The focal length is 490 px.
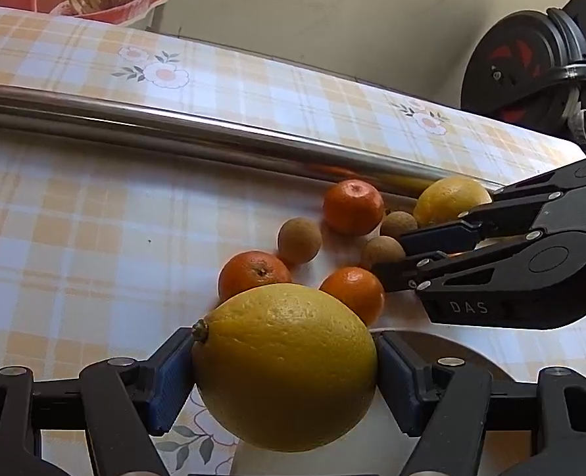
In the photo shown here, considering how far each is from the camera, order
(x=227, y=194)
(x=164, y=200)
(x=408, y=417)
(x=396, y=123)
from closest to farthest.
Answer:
(x=408, y=417), (x=164, y=200), (x=227, y=194), (x=396, y=123)

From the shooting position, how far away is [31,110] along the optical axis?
271 mm

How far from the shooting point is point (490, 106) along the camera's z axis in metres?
1.321

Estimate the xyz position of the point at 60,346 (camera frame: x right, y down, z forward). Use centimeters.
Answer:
(-10.9, 5.2, 21.0)

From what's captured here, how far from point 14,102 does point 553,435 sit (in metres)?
0.317

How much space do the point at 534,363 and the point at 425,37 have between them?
1426mm

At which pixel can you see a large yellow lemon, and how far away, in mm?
(285,367), 121 mm

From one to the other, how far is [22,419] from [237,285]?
170mm

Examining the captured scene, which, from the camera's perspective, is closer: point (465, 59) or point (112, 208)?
point (112, 208)

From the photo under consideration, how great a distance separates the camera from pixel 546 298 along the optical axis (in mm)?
177

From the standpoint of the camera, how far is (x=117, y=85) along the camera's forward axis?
351 mm

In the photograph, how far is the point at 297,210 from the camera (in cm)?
33.0

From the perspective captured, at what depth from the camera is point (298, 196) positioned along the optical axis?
339mm

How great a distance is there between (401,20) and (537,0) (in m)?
0.530

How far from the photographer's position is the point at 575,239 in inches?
7.38

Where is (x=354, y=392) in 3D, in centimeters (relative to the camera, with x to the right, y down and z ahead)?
(1.6, 4.1, 12.5)

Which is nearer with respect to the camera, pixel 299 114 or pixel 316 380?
pixel 316 380

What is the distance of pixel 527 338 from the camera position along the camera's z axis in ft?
1.082
